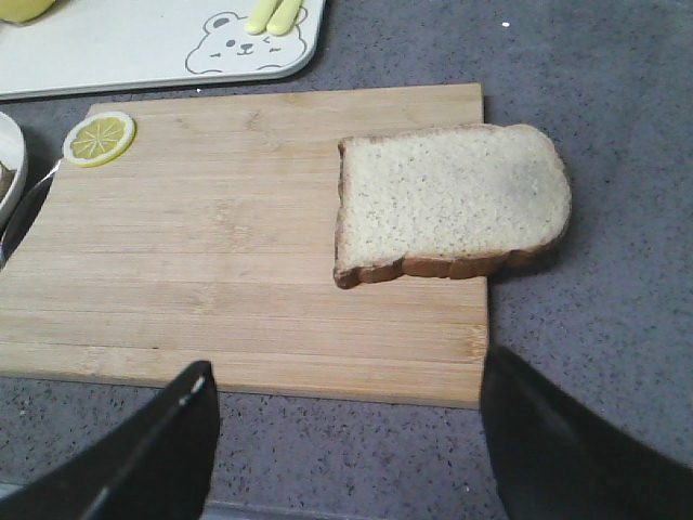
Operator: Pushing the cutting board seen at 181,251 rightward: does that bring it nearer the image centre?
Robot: Yes
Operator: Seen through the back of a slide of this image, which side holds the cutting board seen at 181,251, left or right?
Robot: Right
